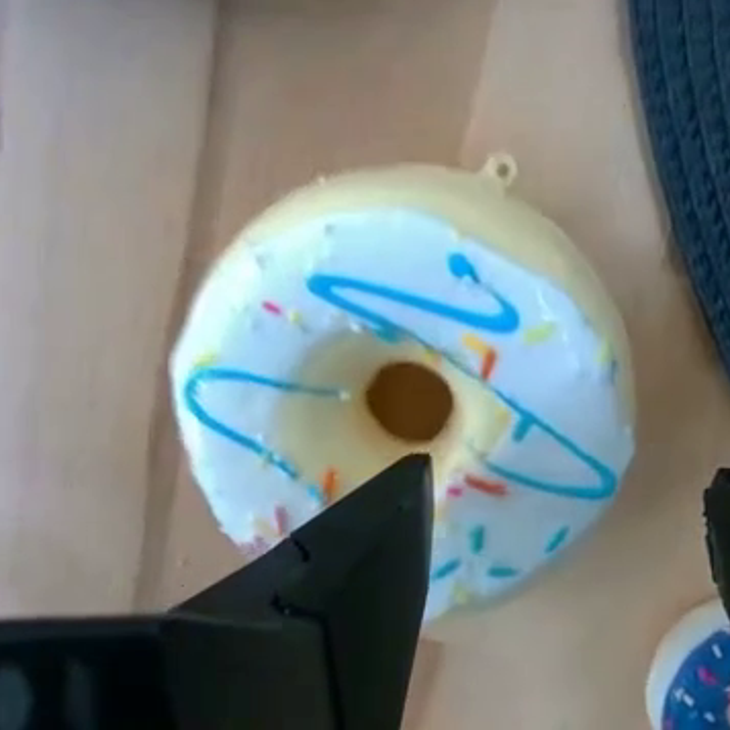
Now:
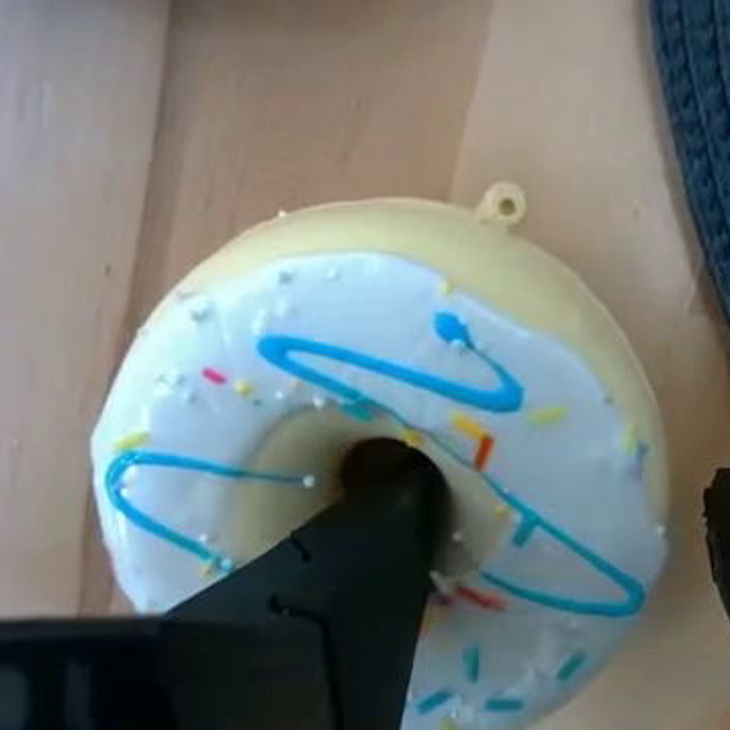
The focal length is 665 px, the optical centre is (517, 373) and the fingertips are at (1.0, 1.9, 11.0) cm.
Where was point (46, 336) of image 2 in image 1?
[118, 277]
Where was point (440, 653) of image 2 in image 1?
[451, 531]
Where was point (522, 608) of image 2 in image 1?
[518, 492]
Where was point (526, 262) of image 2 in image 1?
[520, 215]
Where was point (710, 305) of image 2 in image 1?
[675, 263]
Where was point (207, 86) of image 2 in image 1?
[249, 71]
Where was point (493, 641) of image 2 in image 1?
[495, 519]
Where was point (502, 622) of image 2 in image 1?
[502, 504]
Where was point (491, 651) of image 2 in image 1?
[493, 527]
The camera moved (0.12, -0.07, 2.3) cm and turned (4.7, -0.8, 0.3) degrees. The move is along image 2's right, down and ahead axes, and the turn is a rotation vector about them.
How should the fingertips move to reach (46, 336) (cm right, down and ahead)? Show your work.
In image 1: (118, 277)
Lens distortion: small
Without the rotation = (118, 277) rotated by (-4.7, 0.8, -0.3) degrees = (133, 335)
Disparity in x = 133 - 46 = 87 px
Pixels from centre = 133 - 517 = -384 px
Depth = (focal length * move right - pixels from centre * move ahead) / disparity = (665 * 0.12 - (-384) * 2.3) / 87 = (79.8 - (-883.2)) / 87 = 963 / 87 = 11.1 cm
Right of the camera = (x - centre x) * depth / focal length = (46 - 517) * 11.1 / 665 = -7.9 cm
Down from the camera = (y - centre y) * depth / focal length = (336 - 373) * 11.1 / 665 = -0.6 cm
Offset = (right, down, depth) - fingertips = (-7.9, -0.6, 11.1) - (1.0, 1.9, 11.0) = (-8.9, -2.5, 0.1) cm
Between the fingers? no
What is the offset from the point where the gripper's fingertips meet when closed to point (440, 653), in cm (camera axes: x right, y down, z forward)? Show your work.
In image 1: (451, 531)
Lens distortion: small
Without the rotation = (451, 531) rotated by (-4.7, 0.8, -0.3) degrees = (460, 590)
Disparity in y = 590 - 653 = -63 px
Pixels from centre = 590 - 373 = 217 px
Depth = (focal length * move down - pixels from centre * move ahead) / disparity = (665 * (-0.07) - 217 * 2.3) / (-63) = (-46.55 - 499.1) / (-63) = -545.65 / (-63) = 8.7 cm
Right of the camera = (x - centre x) * depth / focal length = (440 - 517) * 8.7 / 665 = -1.0 cm
Down from the camera = (y - centre y) * depth / focal length = (653 - 373) * 8.7 / 665 = 3.7 cm
Offset = (right, down, depth) - fingertips = (-1.0, 3.7, 8.7) - (1.0, 1.9, 11.0) = (-2.0, 1.8, -2.3) cm
Between the fingers? maybe
